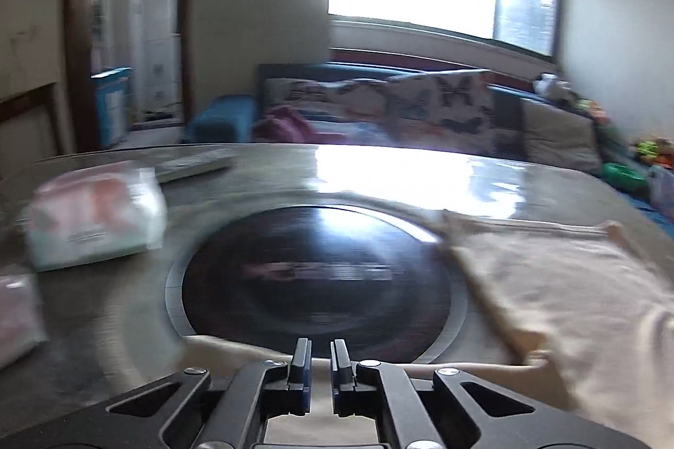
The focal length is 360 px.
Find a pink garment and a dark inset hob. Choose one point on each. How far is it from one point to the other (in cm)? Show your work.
Pink garment: at (282, 124), depth ≈ 143.9 cm
Dark inset hob: at (362, 277), depth ≈ 29.8 cm
Offset across the image ≈ 62.3 cm
Depth offset = 143.9 - 29.8 = 114.1 cm
Straight-line distance = √(offset across the image² + depth offset²) = √(62.3² + 114.1²) = 130.0 cm
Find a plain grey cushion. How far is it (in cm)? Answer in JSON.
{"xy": [558, 137], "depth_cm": 177.8}
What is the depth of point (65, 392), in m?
0.178
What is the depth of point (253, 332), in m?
0.241
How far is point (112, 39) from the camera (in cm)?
297.9
